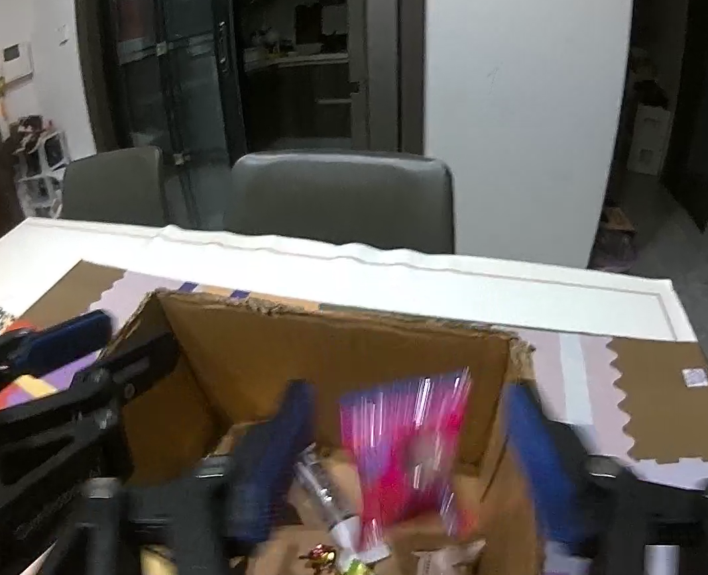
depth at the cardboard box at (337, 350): 0.234m
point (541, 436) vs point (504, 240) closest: point (541, 436)
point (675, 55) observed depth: 2.056m
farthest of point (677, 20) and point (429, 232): point (677, 20)
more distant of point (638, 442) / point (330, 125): point (330, 125)
